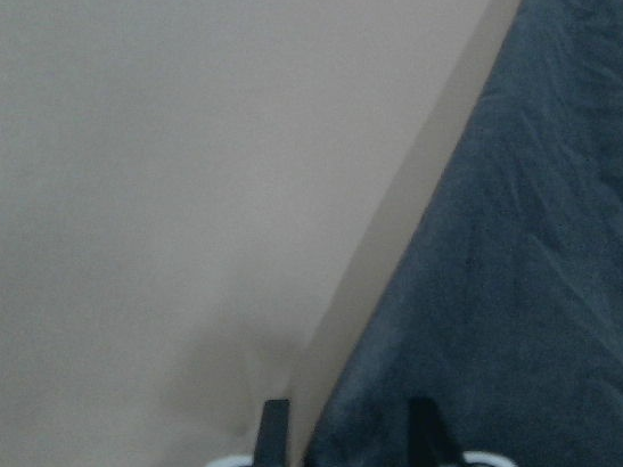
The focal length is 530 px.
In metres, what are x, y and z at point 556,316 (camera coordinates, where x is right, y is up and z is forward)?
(0.085, -0.029, 0.184)

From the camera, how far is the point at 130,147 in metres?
0.143

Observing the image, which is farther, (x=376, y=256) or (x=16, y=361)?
(x=376, y=256)

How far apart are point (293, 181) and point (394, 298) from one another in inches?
1.93

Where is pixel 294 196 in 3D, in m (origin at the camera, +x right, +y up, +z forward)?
(-0.005, 0.011, 0.161)

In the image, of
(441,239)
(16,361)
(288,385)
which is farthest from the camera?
(441,239)

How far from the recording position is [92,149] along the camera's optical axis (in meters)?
0.139

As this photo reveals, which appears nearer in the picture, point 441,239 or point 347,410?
point 347,410

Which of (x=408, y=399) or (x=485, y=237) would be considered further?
(x=485, y=237)

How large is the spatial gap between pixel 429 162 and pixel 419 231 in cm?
2.6

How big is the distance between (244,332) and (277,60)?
0.083 metres

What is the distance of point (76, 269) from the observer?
5.26 inches

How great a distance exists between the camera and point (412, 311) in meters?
0.169

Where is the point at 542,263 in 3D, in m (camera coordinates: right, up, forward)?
(0.082, -0.011, 0.188)

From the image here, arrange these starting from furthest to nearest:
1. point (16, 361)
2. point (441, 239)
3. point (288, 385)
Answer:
point (441, 239)
point (288, 385)
point (16, 361)

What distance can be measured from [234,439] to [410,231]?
0.085 meters

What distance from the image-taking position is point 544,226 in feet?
0.627

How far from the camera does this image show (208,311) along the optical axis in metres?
0.146

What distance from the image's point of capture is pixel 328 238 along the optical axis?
164 millimetres

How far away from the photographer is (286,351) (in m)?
0.154

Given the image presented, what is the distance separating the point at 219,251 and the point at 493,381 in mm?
100

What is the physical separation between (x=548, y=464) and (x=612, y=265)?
0.075 meters

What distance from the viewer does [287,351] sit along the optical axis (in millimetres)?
154
